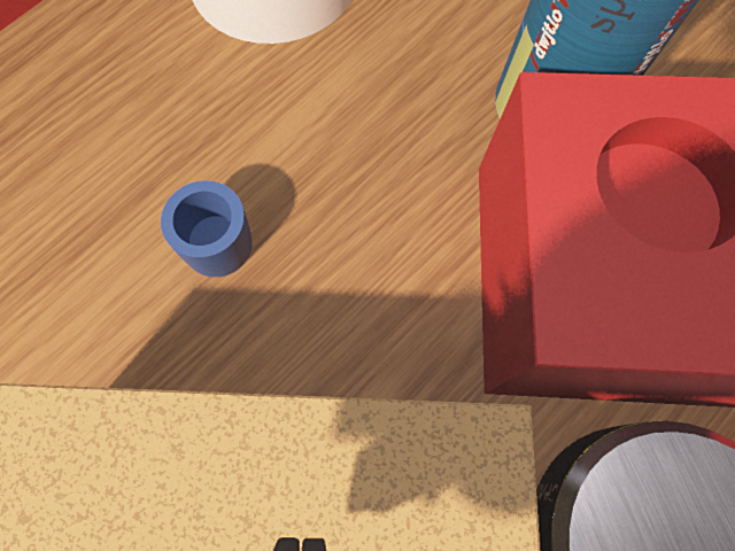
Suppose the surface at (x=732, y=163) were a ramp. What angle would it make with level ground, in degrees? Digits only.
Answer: 90
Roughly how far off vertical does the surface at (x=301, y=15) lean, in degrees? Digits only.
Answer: 0
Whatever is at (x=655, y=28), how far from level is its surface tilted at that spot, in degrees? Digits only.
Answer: 90
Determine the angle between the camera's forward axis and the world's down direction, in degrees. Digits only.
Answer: 18
